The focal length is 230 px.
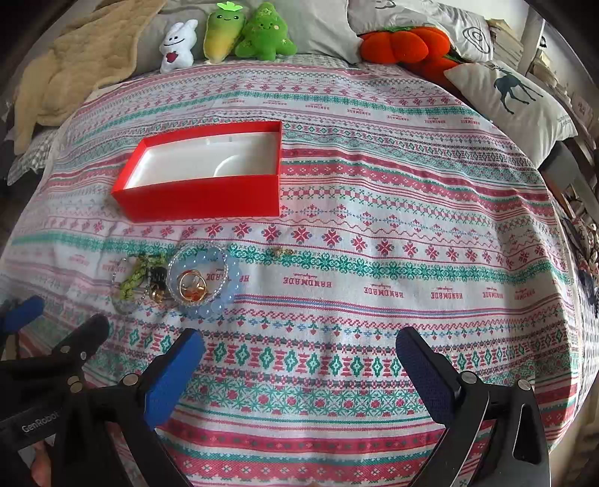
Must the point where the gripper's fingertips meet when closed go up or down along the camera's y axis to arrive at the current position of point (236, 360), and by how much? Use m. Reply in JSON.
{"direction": "down", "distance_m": 0.035}

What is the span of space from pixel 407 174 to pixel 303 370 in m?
0.263

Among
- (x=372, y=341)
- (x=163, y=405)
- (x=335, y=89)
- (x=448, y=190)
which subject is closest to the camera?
(x=163, y=405)

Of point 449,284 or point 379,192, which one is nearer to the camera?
point 449,284

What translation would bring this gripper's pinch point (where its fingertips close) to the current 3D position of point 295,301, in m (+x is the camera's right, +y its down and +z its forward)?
(-0.006, -0.005, 0.058)

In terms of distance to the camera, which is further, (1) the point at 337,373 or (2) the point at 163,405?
(1) the point at 337,373

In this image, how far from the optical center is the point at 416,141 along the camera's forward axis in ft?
1.001

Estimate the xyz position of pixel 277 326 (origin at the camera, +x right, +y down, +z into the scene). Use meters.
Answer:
(-0.018, 0.050, 0.177)

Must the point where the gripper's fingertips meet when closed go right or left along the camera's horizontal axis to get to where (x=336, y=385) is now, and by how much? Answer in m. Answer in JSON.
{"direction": "right", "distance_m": 0.026}

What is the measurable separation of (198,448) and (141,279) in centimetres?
16.3

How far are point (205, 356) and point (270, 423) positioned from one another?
2.79 inches

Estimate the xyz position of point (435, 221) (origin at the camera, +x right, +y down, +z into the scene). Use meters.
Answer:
(0.161, -0.050, 0.239)

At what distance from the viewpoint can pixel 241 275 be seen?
197mm

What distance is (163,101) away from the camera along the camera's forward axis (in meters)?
0.319

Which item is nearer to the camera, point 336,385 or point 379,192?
point 336,385

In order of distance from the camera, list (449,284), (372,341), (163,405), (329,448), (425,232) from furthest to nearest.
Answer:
(425,232)
(449,284)
(372,341)
(329,448)
(163,405)

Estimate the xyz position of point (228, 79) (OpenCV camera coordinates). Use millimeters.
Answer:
(-140, -356, 326)

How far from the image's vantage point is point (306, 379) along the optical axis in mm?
160

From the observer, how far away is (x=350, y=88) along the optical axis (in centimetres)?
33.4

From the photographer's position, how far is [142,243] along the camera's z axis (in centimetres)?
20.4

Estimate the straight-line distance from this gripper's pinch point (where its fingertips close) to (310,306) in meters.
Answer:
0.057

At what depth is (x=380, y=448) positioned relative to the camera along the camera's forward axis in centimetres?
13.2

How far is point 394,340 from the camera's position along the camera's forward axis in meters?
0.180

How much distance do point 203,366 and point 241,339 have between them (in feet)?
0.124

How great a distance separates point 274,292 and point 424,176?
25.3cm

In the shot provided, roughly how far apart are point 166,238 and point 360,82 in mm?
446

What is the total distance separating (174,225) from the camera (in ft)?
0.721
